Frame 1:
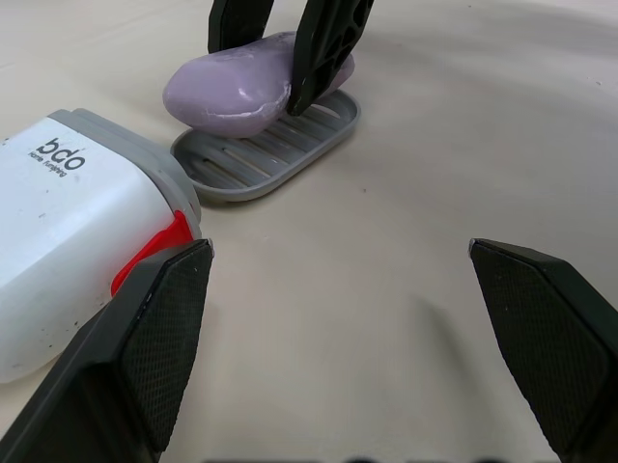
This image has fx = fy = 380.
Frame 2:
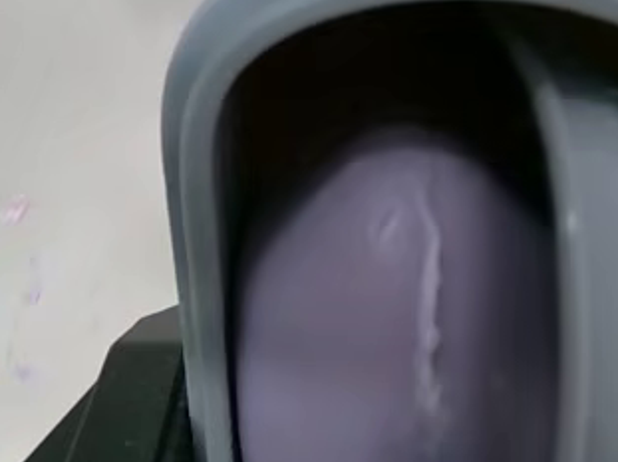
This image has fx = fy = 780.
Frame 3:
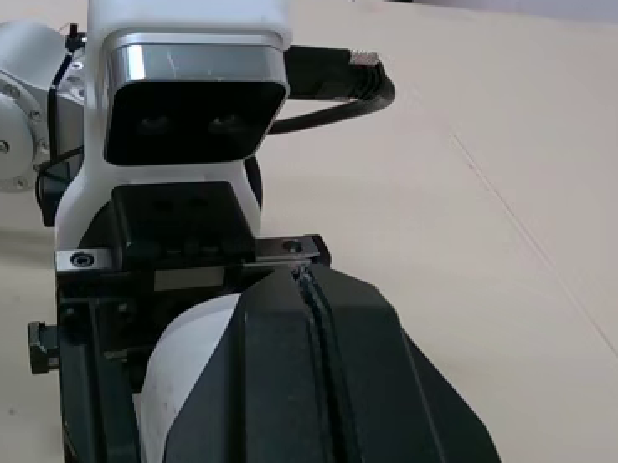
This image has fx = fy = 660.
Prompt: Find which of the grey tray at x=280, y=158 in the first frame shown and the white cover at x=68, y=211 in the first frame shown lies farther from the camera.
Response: The grey tray

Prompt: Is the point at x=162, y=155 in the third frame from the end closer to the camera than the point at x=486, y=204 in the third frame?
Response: Yes

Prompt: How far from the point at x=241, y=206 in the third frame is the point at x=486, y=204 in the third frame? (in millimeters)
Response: 259 millimetres

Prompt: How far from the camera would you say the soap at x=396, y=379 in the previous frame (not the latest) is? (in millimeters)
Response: 56 millimetres

